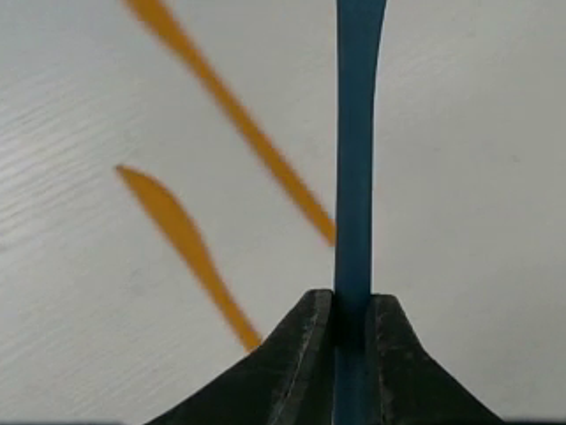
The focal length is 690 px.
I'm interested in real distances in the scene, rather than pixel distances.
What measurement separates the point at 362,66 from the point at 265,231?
0.20 meters

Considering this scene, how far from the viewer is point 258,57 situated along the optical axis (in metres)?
0.33

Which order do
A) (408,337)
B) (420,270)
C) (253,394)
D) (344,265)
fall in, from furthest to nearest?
(420,270) > (344,265) > (408,337) > (253,394)

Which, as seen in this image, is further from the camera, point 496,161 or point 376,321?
point 496,161

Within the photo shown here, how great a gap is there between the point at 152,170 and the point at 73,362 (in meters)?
0.09

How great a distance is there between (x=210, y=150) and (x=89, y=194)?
56 mm

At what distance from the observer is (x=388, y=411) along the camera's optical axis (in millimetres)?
81

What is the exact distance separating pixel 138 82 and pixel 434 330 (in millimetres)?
180

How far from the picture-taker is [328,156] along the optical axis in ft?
1.08

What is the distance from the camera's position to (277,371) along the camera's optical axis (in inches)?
3.87

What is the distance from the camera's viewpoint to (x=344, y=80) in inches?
4.98

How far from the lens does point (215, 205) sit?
0.32 meters

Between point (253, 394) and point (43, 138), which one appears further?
point (43, 138)

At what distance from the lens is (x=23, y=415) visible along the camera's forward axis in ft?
1.00

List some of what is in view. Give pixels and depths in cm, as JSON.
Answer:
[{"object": "knife", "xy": [364, 60], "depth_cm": 12.5}]

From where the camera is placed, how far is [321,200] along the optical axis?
327 millimetres

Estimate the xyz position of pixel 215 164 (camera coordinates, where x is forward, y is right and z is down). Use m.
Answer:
(0.323, -0.030, -0.022)

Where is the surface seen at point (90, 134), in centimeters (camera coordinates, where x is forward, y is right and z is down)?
(31.8, -8.3, -3.4)
